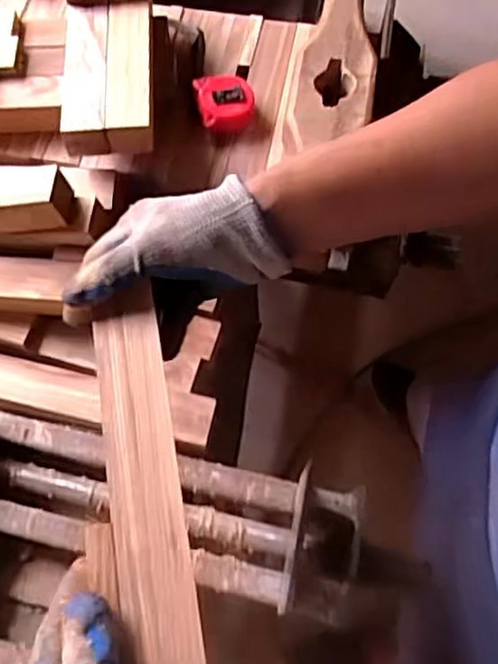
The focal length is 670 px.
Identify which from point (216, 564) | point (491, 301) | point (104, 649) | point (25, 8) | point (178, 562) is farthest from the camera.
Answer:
point (491, 301)

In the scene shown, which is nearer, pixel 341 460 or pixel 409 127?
pixel 409 127

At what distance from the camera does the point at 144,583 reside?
0.382 m

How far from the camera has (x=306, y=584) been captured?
59.2 cm

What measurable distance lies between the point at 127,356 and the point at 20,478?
0.900 ft

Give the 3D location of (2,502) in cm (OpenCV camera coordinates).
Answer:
(-22.7, 15.4, 61.0)

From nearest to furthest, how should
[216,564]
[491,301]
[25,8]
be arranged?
[216,564] < [25,8] < [491,301]

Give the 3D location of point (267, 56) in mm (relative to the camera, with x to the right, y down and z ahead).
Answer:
(21, -319, 745)

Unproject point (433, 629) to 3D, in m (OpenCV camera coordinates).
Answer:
(0.165, 0.267, 0.658)

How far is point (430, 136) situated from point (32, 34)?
1.644ft

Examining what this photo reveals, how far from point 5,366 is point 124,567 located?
33.7cm

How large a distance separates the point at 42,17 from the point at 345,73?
0.359 meters

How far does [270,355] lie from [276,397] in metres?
0.092

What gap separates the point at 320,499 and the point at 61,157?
0.428 meters

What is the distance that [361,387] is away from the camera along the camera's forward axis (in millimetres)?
1521

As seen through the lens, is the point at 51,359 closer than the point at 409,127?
No

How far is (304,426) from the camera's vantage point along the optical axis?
1511 mm

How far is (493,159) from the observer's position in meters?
0.425

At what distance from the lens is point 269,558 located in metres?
0.614

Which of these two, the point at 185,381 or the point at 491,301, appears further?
the point at 491,301

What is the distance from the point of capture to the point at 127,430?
0.409 m

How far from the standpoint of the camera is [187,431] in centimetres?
62.5

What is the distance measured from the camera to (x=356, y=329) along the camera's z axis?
4.981ft
